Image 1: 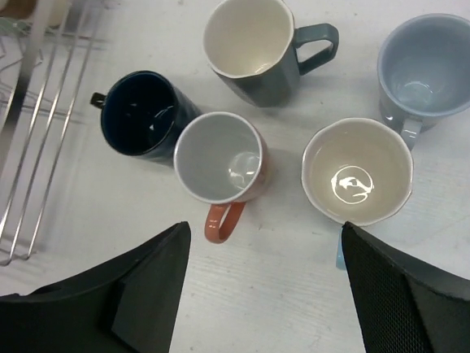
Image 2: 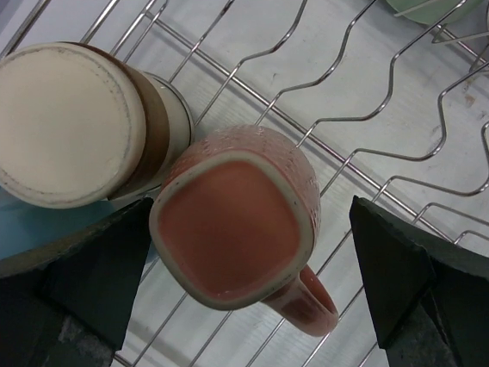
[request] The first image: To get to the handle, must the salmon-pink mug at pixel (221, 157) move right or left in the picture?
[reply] right
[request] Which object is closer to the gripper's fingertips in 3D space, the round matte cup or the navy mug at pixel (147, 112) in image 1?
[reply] the round matte cup
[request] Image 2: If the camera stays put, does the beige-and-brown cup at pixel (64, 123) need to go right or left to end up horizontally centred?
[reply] right
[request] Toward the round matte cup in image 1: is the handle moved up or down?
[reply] down
